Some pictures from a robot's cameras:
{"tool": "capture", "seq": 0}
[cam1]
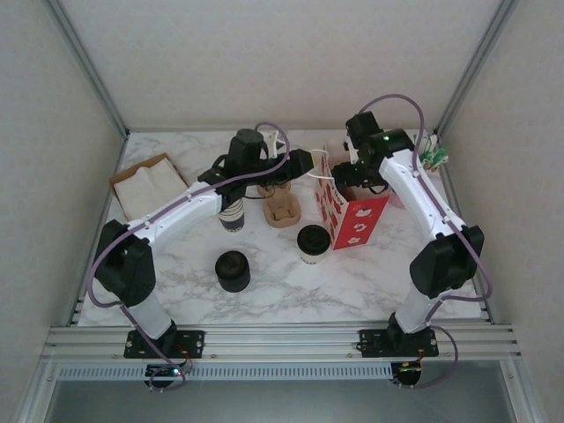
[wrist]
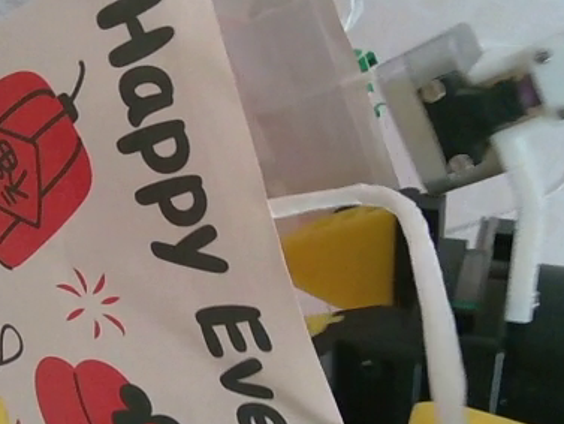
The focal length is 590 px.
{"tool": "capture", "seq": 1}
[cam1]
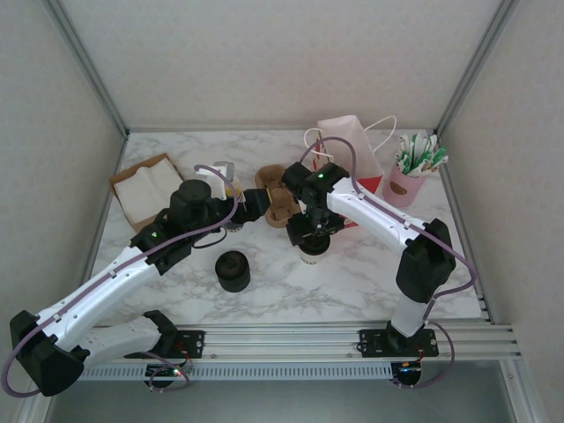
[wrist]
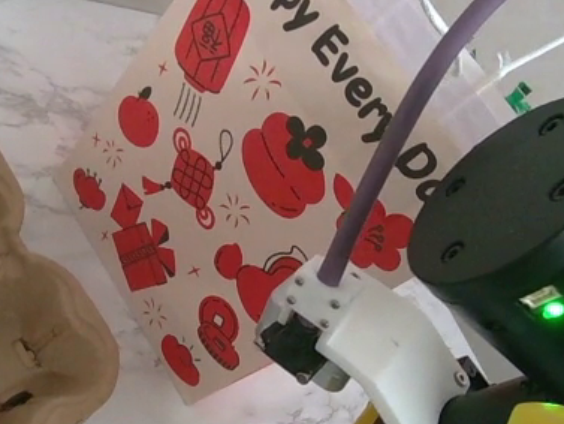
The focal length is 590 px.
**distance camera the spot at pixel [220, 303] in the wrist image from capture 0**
142 mm

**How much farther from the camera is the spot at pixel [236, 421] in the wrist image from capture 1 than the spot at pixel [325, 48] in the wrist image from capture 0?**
205 mm

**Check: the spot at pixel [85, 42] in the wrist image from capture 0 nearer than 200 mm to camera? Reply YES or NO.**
YES

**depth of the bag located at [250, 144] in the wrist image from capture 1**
336 mm

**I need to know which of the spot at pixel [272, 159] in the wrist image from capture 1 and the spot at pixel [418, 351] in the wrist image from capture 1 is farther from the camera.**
the spot at pixel [272, 159] in the wrist image from capture 1

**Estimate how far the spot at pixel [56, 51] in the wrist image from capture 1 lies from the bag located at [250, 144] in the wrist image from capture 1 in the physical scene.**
301 mm

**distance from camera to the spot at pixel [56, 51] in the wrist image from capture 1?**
536 mm

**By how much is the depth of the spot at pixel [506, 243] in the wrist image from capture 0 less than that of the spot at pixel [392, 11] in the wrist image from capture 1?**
192 mm

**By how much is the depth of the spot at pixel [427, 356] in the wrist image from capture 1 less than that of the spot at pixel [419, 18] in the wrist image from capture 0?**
372 mm

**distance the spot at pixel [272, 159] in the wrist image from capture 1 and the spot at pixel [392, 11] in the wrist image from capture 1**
139 mm

